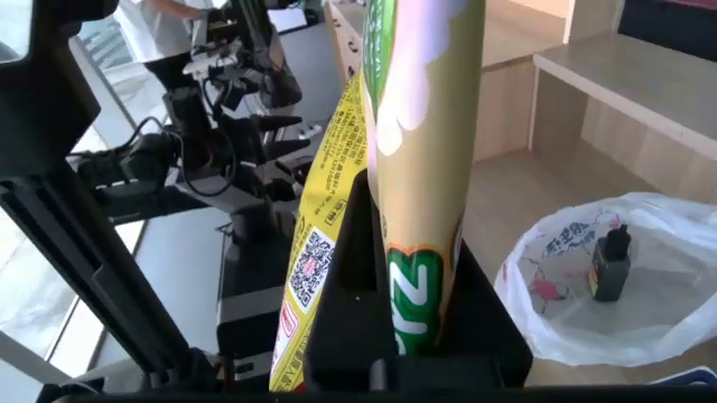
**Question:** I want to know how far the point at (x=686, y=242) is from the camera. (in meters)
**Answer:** 0.528 meters

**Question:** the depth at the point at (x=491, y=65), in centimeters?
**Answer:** 81.8 centimeters

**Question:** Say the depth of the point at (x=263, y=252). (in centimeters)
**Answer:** 76.8 centimeters

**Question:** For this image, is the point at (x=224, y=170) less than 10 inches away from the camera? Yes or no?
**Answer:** no

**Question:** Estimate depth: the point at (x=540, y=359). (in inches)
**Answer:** 21.2 inches

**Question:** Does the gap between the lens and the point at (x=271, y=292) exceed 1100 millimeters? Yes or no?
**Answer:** no

